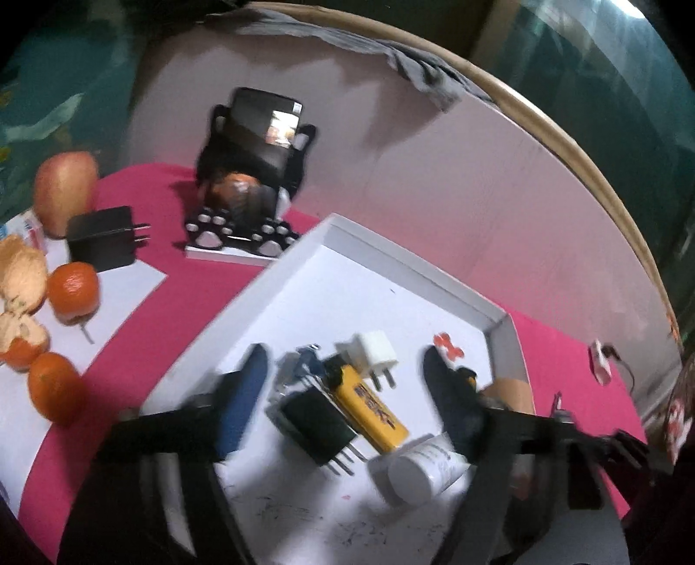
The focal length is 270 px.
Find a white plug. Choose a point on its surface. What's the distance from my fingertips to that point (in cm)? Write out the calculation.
Where the fingertips would meet: at (342, 354), depth ≈ 13.1 cm
White plug: at (372, 353), depth ≈ 18.0 cm
Ahead = object depth − fingertip depth = 18.0 − 13.1 = 4.9 cm
Right of the fingertips ≈ 2.1 cm
Down from the fingertips ≈ 1.3 cm
Distance = √(ahead² + right² + down²) = √(4.9² + 2.1² + 1.3²) = 5.5 cm
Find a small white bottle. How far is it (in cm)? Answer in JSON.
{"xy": [421, 473], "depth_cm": 11.4}
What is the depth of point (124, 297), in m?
0.153
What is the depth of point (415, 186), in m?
0.317
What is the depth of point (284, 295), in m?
0.227
